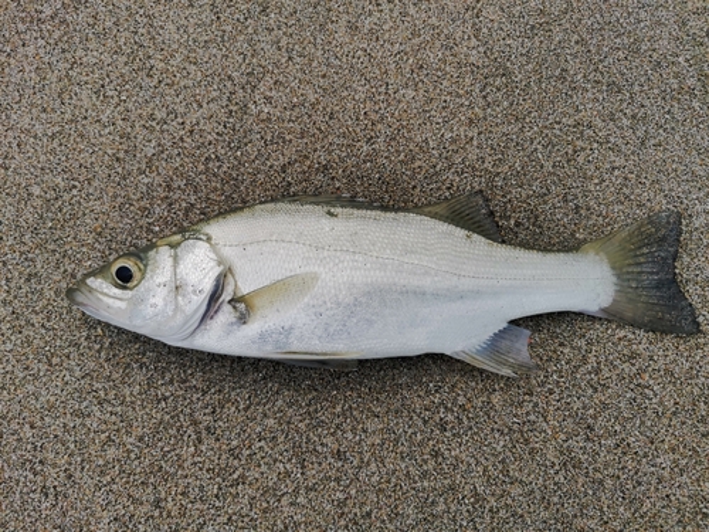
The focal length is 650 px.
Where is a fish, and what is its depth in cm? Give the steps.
Pixel: (377, 283)
Endpoints: (67, 291), (675, 278)
Apparent size = √((675 − 67)² + (291 − 278)²) = 608 px
Physical size ≈ 27.3 cm
Depth = focal length × physical size / apparent size = 650 × 27.3 / 608 = 29.2 cm
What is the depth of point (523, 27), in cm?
34.5
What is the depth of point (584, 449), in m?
0.316
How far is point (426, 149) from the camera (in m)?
0.337
